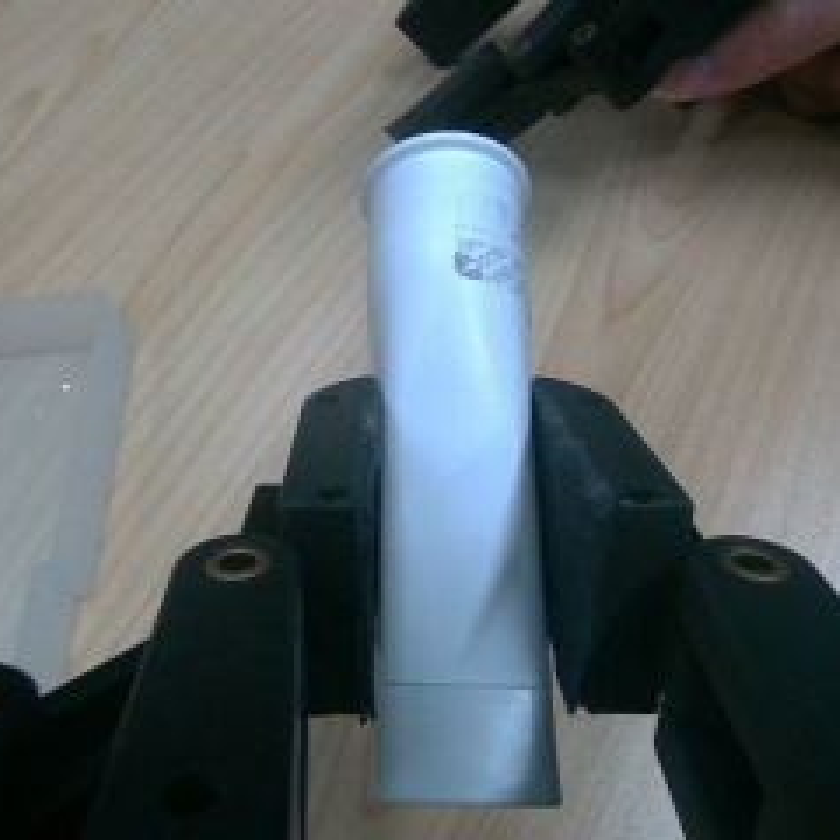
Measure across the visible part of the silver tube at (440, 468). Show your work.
Real size ≈ 1.8 cm
Edges: (384, 469), (534, 468)
Size in pixels = √((534 - 384)² + (469 - 468)²) = 150 px
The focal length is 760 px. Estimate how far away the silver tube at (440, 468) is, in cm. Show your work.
Depth = focal length · real size / size in pixels = 760 · 1.8 / 150 = 9.1 cm
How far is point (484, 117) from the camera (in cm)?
19.9
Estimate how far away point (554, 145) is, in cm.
23.2
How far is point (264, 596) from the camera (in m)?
0.067
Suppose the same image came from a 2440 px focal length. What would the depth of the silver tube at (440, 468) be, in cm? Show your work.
Depth = focal length · real size / size in pixels = 2440 · 1.8 / 150 = 29.3 cm
